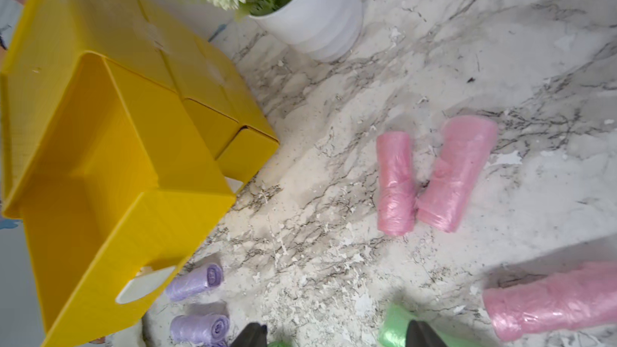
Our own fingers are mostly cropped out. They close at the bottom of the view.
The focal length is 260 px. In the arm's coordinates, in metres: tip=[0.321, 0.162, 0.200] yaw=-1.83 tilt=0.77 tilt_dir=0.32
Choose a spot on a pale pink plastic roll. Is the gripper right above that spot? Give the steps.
Pale pink plastic roll: at (471, 132)
Where the gripper would land: (420, 273)
Offset right in the image ≈ 0.056 m
Offset up in the image ≈ 0.125 m
Image right, in the arm's axes = (cos(yaw), sin(yaw)) = (cos(-1.83), sin(-1.83)) = (-0.256, -0.967)
Image up, in the arm's axes = (-sin(yaw), cos(yaw)) = (0.967, -0.256)
Move = offset right · image right + offset up · image up = 0.056 · (-0.256, -0.967) + 0.125 · (0.967, -0.256) = (0.107, -0.086) m
Goal = tip + move = (0.321, 0.162) + (0.107, -0.086) = (0.428, 0.076) m
Distance to move = √(0.107² + (-0.086)²) = 0.137 m
Lined up (within 0.02 m)? 0.137 ≥ 0.02, so no
